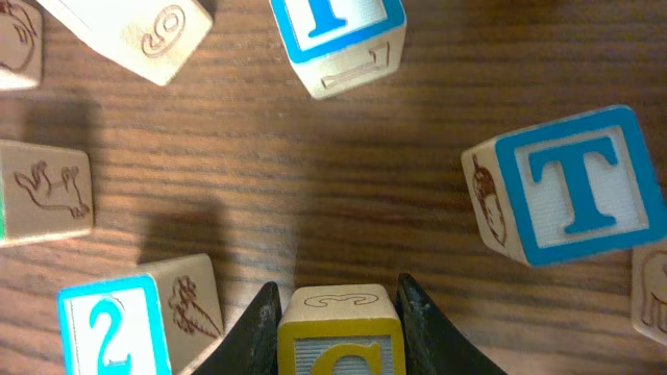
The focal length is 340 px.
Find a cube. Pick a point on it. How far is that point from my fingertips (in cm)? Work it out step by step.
Where the fingertips would meet: pixel (329, 310), depth ≈ 9.5 cm
Cube: pixel (568, 204), depth ≈ 7.3 cm
Forward = object depth - fingertip depth = 7.3 - 9.5 = -2.2 cm
Right of the fingertips ≈ 5.2 cm
Down from the fingertips ≈ -3.1 cm
Straight-line distance = sqrt(forward^2 + right^2 + down^2) = sqrt((-2.2)^2 + 5.2^2 + (-3.1)^2) = 6.4 cm
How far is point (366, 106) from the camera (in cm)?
11.0
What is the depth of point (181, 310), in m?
0.093
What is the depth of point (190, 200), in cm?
11.7
